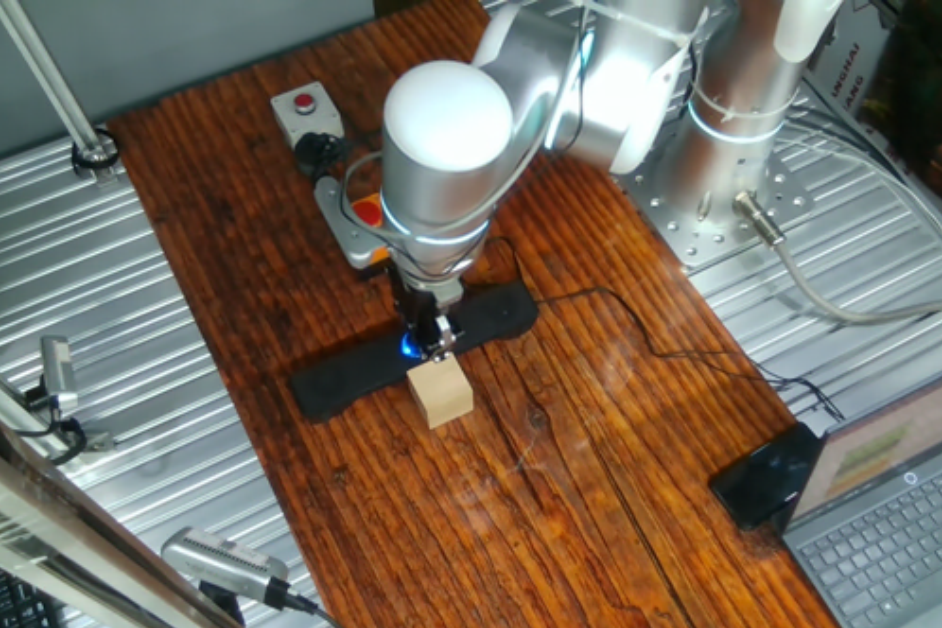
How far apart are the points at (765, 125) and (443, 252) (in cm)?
51.6
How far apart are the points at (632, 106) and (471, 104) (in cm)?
16.0
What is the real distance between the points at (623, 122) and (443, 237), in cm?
17.5
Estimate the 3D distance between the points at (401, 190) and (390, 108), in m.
0.08
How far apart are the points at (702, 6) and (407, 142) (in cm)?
25.8
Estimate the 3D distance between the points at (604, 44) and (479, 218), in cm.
16.9
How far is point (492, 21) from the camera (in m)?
0.71
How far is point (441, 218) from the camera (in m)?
0.70
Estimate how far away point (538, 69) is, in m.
0.69
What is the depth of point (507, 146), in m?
0.65
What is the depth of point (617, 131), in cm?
71.3
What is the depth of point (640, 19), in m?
0.67
